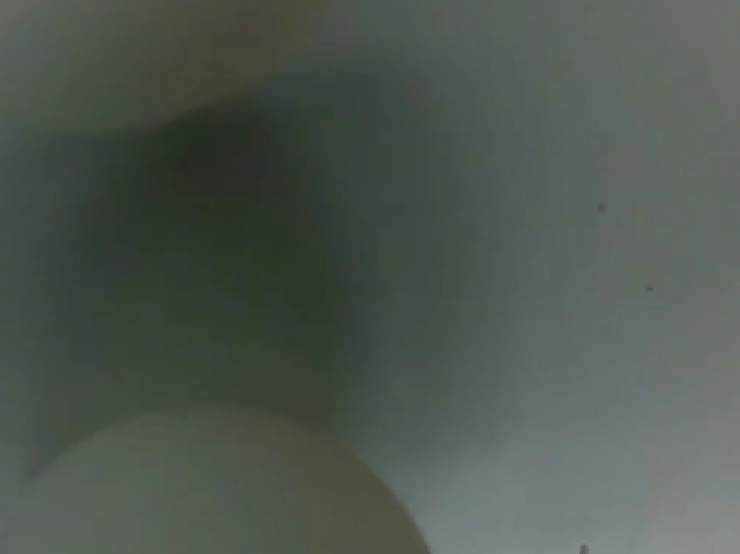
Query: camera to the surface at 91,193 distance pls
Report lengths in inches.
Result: ~4.8 inches.
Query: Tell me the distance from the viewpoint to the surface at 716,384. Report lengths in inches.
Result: ~5.8 inches.
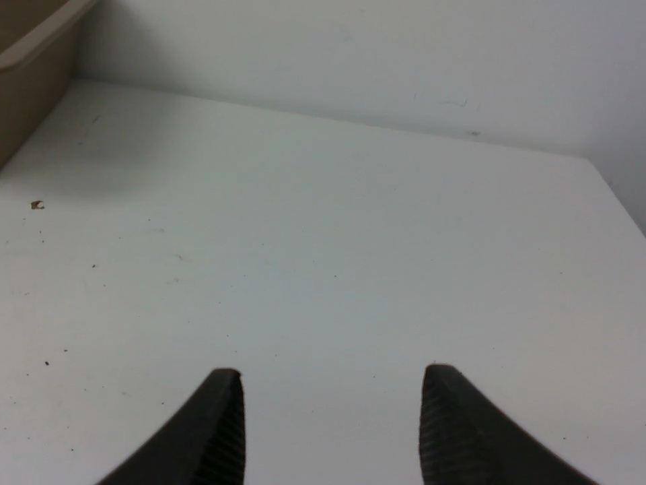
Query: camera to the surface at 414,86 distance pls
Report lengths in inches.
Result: ~22.4 inches.
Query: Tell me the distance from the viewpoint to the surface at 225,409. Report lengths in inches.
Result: ~3.8 inches.
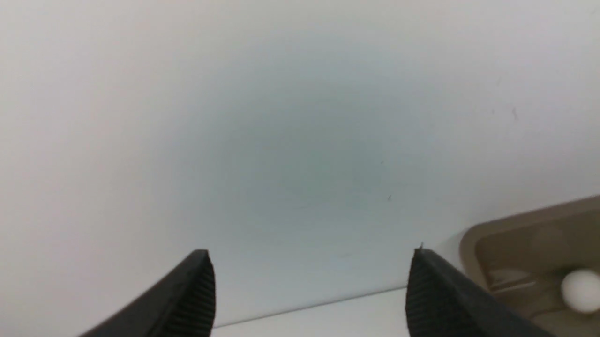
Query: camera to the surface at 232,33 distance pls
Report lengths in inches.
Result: ~10.1 inches.
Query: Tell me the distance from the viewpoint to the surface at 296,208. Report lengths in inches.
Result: ~15.0 inches.
